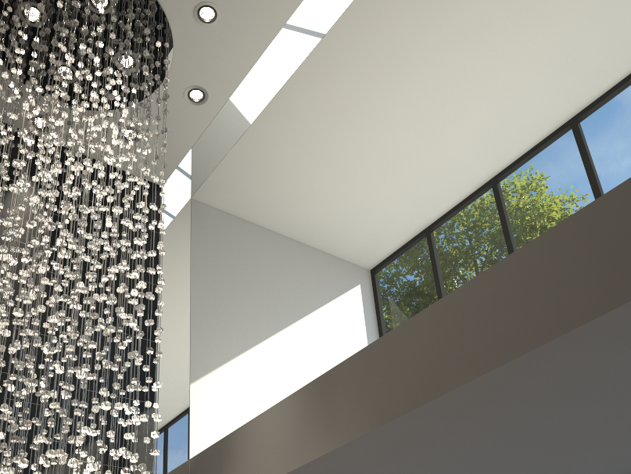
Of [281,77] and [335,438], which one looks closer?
[335,438]

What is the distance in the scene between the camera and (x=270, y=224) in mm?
7062

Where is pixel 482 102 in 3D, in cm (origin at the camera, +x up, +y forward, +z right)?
(109, 604, 140)

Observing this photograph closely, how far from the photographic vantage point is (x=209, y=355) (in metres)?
5.72

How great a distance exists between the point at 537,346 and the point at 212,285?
383cm

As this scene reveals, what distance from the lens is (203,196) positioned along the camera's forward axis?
21.8 ft

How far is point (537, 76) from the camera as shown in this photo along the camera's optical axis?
5880mm

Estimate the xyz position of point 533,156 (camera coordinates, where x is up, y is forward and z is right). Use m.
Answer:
(0.71, 6.49, 1.99)

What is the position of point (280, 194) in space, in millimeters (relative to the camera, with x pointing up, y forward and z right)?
(393, 6714, -341)

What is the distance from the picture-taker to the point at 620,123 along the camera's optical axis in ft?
19.2

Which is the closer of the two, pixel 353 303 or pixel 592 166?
pixel 592 166

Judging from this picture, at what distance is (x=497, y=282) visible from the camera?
318 cm

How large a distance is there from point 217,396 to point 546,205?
3319mm

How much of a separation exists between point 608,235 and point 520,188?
3.77 meters

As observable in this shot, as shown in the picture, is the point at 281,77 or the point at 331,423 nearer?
the point at 331,423

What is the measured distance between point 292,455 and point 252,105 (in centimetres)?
305

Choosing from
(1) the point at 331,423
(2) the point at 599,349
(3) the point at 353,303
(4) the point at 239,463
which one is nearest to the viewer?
(2) the point at 599,349

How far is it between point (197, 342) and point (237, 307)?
0.65 metres

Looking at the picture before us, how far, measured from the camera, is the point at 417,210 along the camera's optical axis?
278 inches

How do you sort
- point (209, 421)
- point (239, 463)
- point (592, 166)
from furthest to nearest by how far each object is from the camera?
1. point (592, 166)
2. point (209, 421)
3. point (239, 463)

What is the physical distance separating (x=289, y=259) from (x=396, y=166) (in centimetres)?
143

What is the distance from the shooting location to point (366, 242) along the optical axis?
7418 mm

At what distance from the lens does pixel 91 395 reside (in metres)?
4.83
